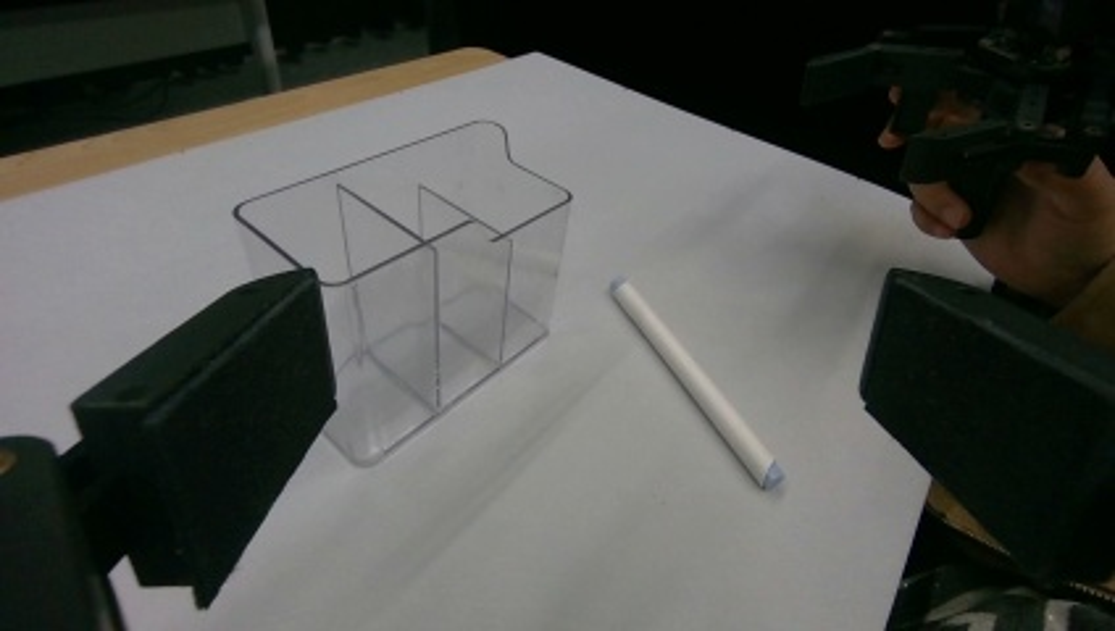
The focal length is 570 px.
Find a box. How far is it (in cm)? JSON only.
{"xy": [408, 282], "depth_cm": 20.2}
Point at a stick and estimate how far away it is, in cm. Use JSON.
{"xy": [695, 382], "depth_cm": 29.2}
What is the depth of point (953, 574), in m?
0.235
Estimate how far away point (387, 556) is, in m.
0.220
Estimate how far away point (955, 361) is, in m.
0.075
